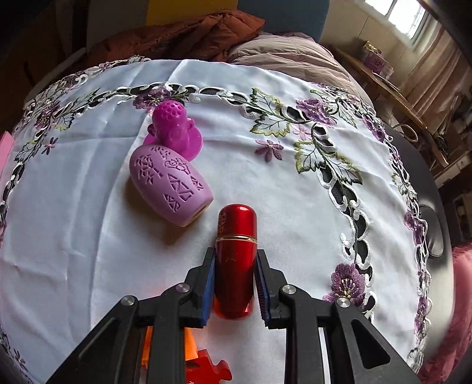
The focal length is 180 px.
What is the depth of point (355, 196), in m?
0.17
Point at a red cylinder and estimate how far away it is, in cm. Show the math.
Location: (236, 240)
Opposite edges: (216, 261), (254, 262)
Size in pixels = sqrt((254 - 216)^2 + (262 - 261)^2) = 38 px
True size: about 2.3 cm
Distance = focal length * true size / size in pixels = 180 * 2.3 / 38 = 10.9 cm
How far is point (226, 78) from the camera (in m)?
0.21
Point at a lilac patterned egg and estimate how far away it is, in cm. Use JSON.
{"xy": [166, 180], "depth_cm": 11.0}
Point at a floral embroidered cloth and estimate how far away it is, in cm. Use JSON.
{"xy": [302, 152], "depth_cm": 17.4}
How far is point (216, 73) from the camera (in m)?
0.22
